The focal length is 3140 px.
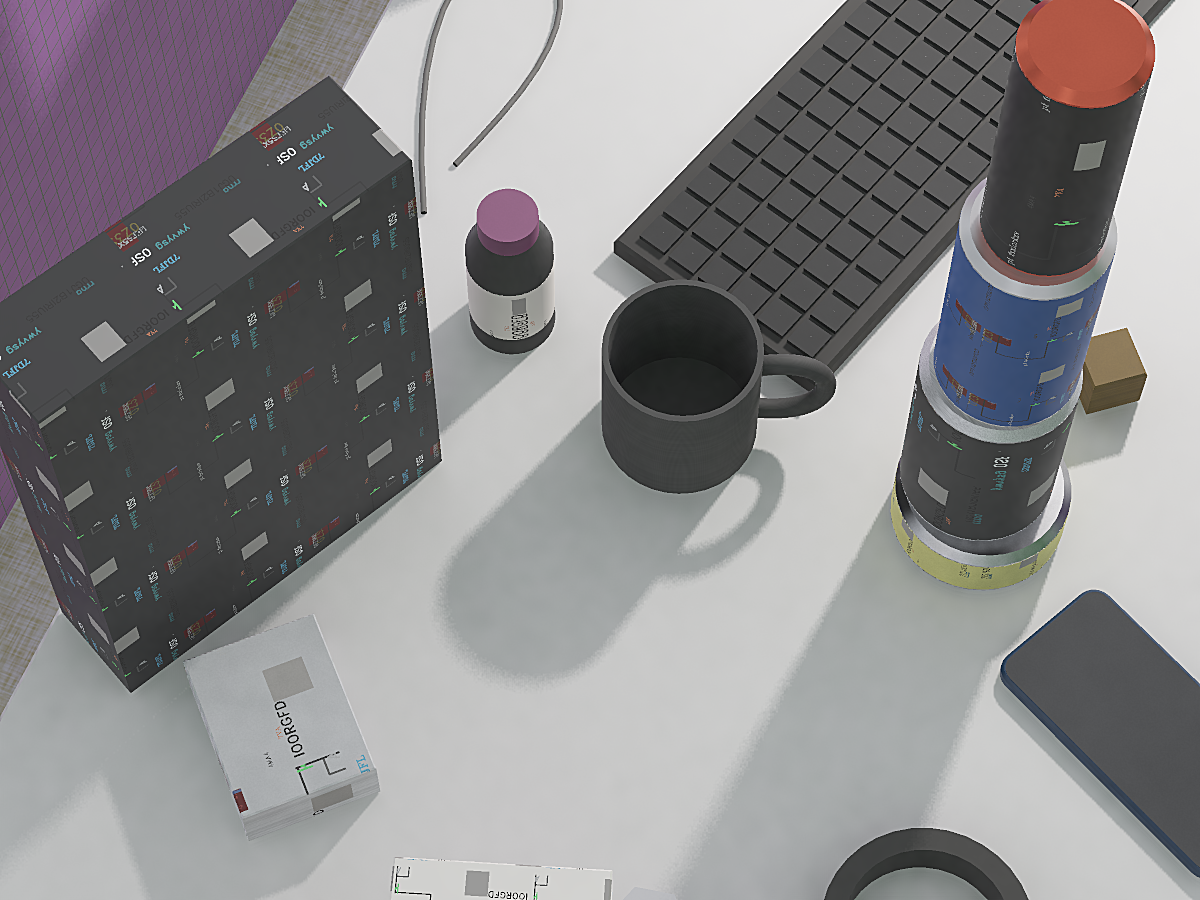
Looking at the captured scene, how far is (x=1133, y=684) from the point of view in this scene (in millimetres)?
1490

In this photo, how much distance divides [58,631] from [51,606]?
0.85 meters

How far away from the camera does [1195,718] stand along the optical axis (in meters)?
1.48

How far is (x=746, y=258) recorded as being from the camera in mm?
1588

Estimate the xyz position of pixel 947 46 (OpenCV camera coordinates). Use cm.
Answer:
(18.2, -21.2, 164.7)

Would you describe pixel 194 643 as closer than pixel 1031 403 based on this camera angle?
No

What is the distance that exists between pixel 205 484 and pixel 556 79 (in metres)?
0.37

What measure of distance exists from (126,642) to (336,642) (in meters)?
0.11

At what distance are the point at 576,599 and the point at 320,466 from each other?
148 mm

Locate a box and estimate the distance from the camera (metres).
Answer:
[222,381], 1.333 metres

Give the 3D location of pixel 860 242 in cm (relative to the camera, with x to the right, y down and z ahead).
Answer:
(13.2, -10.5, 159.2)

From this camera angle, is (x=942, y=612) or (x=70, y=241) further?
(x=70, y=241)

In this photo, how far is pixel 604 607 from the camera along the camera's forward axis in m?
1.52

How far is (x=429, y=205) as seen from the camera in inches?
63.85

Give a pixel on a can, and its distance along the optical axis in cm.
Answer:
(1065, 133), 119.4 cm

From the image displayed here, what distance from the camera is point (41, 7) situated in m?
2.10

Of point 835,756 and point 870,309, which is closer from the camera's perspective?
point 835,756

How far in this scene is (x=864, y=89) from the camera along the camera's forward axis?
1634 millimetres

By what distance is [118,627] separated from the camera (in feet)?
4.71
